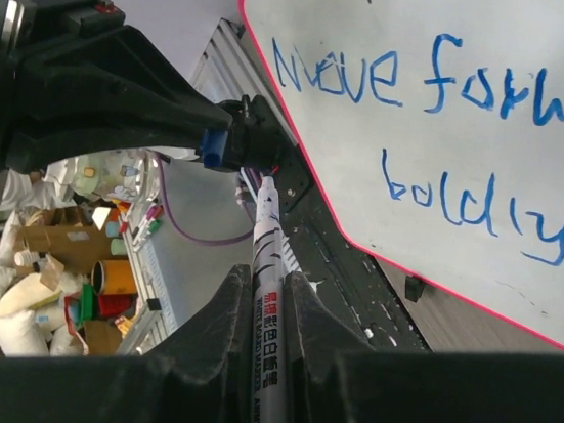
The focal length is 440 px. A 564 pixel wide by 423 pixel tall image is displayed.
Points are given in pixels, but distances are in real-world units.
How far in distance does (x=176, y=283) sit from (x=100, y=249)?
7.790ft

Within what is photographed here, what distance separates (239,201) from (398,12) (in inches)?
20.27

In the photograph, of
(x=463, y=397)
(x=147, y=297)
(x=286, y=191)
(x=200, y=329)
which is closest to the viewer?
(x=463, y=397)

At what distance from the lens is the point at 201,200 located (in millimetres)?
843

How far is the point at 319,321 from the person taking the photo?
0.094m

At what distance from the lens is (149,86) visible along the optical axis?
0.245 metres

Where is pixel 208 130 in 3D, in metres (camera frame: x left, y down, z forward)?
(0.043, -0.047, 0.260)

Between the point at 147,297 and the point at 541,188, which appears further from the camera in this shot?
the point at 147,297

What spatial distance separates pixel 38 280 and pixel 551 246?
3.286 meters

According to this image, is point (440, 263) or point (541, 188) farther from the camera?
point (440, 263)

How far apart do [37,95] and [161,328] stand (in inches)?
32.58

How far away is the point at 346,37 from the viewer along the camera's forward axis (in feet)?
0.953

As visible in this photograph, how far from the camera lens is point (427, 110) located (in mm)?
281

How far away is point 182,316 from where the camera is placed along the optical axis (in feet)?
2.861

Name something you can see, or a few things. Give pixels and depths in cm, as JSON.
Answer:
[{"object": "cap", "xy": [212, 147], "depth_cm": 25.2}, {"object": "white marker", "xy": [266, 242], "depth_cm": 15.0}]

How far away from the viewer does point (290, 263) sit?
2.074 feet

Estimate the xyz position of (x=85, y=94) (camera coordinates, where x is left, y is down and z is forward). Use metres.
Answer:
(0.088, -0.052, 0.198)

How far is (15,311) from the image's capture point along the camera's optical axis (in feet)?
9.444
